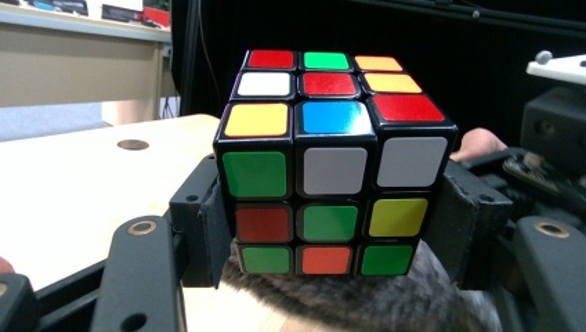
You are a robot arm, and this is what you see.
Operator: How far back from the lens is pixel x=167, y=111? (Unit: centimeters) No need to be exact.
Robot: 200 cm.
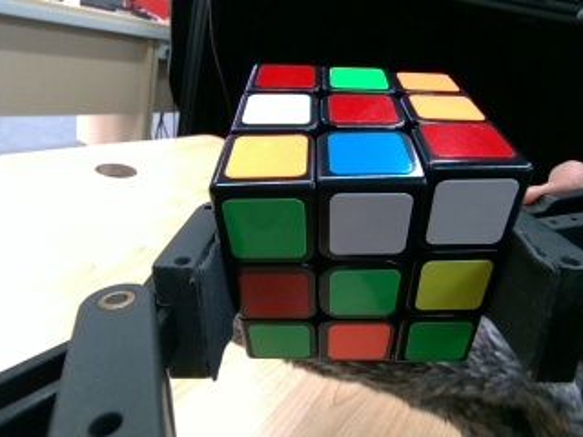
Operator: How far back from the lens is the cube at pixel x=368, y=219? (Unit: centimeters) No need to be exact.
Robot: 8 cm.
